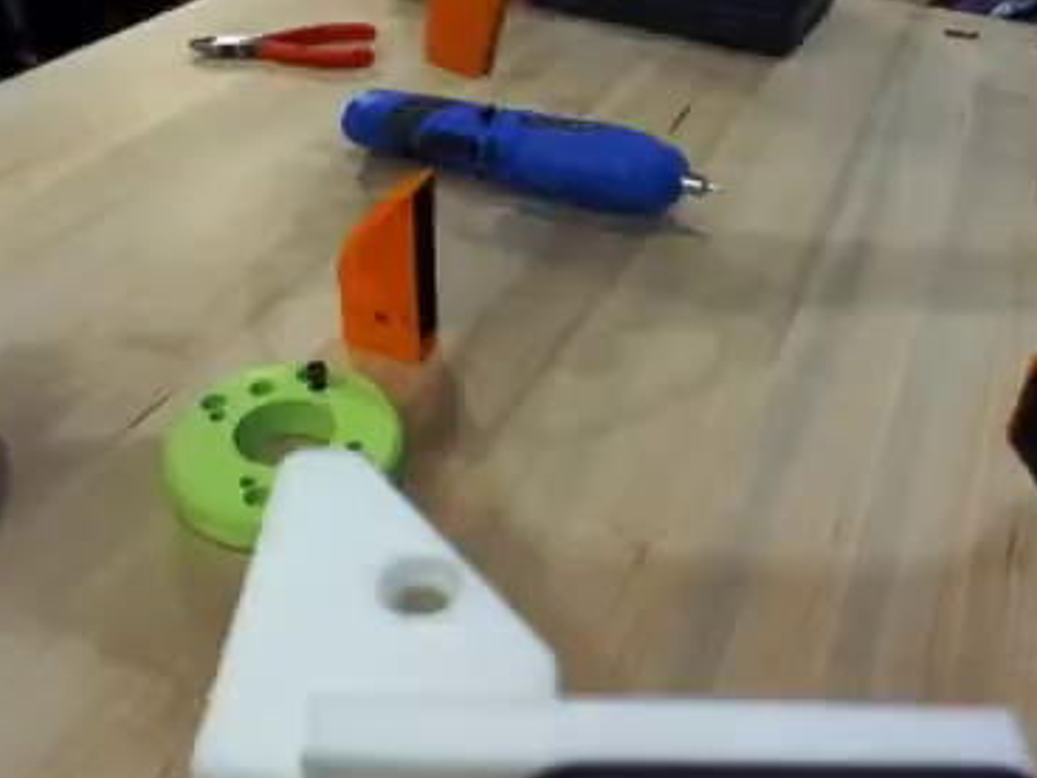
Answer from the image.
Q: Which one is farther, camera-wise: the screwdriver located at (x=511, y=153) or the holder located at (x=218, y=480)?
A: screwdriver
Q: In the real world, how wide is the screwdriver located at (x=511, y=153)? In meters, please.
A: 0.047
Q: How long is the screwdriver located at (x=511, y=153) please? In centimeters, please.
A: 21.6
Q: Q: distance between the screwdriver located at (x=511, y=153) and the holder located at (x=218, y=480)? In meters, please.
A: 0.270
